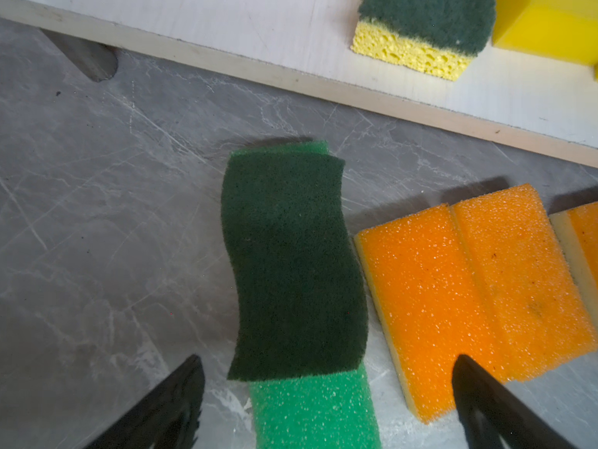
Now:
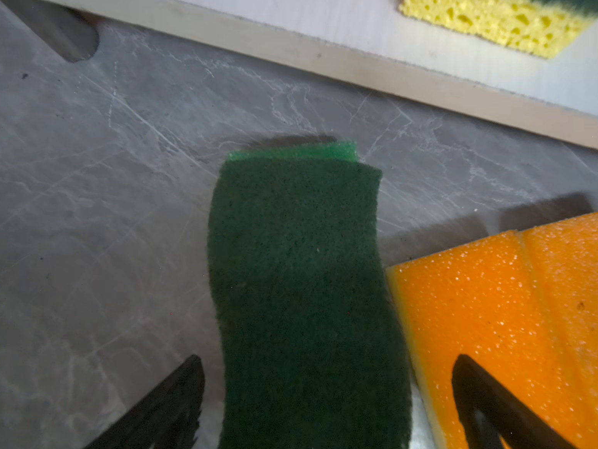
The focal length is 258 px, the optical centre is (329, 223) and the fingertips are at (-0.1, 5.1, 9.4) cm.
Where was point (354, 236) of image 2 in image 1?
[325, 205]
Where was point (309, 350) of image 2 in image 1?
[296, 281]
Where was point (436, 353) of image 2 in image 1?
[389, 292]
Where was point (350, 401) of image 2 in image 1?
[325, 313]
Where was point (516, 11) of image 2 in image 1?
[425, 52]
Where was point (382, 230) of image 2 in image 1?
[350, 208]
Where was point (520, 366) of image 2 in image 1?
[450, 300]
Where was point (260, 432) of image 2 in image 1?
[265, 334]
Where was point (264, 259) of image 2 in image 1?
[263, 222]
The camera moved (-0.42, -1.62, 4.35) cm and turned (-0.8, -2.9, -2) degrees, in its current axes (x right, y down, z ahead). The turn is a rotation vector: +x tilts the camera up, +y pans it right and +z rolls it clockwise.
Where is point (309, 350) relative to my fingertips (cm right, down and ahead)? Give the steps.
In image 1: (296, 281)
Lens distortion: small
Corrected for the turn = (296, 281) rotated by (0.8, 2.9, 2) degrees = (307, 276)
Disparity in y = 276 − 350 = -74 px
Pixels from centre = 276 − 223 = 53 px
Depth = (focal length × move down − pixels from centre × move ahead) ÷ disparity = (258 × (-1.62) − 53 × 4.35) ÷ (-74) = (-417.96 − 230.55) ÷ (-74) = -648.51 ÷ (-74) = 8.8 cm
Right of the camera ≈ -0.7 cm
Down from the camera ≈ 4.0 cm
Offset = (right, down, depth) − fingertips = (-0.7, 4.0, 8.8) − (-0.1, 5.1, 9.4) = (-0.6, -1.1, -0.6) cm
Between the fingers? maybe
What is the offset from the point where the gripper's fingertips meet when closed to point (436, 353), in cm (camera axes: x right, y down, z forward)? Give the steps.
In image 1: (389, 292)
Lens distortion: small
Corrected for the turn = (389, 292) rotated by (0.8, 2.9, 2) degrees = (400, 291)
Disparity in y = 291 − 353 = -62 px
Pixels from centre = 291 − 223 = 68 px
Depth = (focal length × move down − pixels from centre × move ahead) ÷ disparity = (258 × (-1.62) − 68 × 4.35) ÷ (-62) = (-417.96 − 295.8) ÷ (-62) = -713.76 ÷ (-62) = 11.5 cm
Right of the camera ≈ 4.8 cm
Down from the camera ≈ 5.4 cm
Offset = (right, down, depth) − fingertips = (4.8, 5.4, 11.5) − (-0.1, 5.1, 9.4) = (4.9, 0.3, 2.1) cm
Between the fingers? no
